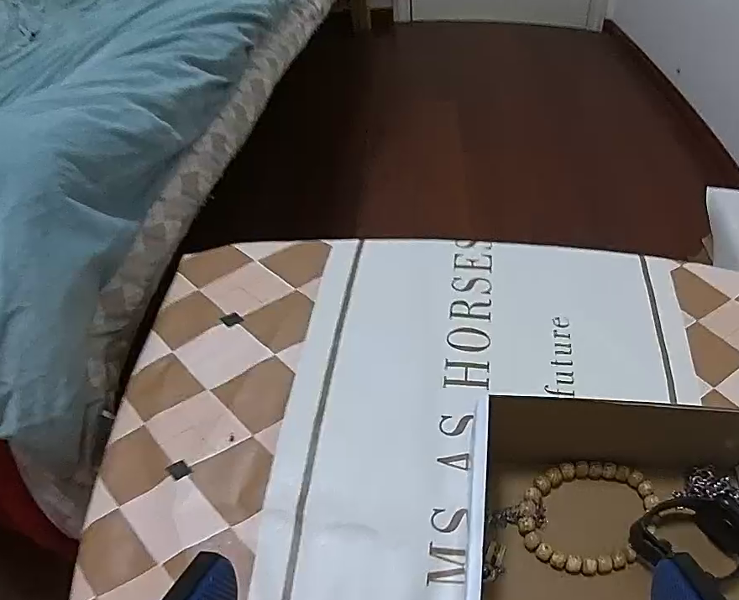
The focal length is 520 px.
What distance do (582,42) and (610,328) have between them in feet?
6.791

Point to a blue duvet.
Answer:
(18, 190)

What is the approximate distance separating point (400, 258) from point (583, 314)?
140 millimetres

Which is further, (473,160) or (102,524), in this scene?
(473,160)

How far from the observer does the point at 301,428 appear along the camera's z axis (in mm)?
304

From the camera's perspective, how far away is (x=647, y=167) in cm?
123.0

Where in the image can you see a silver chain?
(719, 486)

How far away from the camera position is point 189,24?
0.577 meters

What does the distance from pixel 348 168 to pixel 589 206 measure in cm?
59.1

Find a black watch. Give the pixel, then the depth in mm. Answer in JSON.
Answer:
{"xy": [715, 530], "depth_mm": 216}

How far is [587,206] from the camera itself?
1122mm

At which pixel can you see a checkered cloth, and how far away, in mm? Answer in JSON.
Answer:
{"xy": [202, 391], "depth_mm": 331}

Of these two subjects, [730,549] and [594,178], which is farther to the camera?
[594,178]

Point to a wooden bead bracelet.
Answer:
(593, 518)

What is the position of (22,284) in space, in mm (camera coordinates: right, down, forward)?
(-241, -25, 300)

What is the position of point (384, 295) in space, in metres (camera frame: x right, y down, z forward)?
(0.010, -0.003, 0.368)

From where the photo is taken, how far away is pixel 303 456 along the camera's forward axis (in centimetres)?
29.1

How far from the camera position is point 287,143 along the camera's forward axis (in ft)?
4.624

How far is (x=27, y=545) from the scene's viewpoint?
692 millimetres

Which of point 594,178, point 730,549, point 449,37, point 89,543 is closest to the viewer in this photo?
point 730,549

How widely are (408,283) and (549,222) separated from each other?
0.819 metres

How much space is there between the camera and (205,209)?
1.240 m
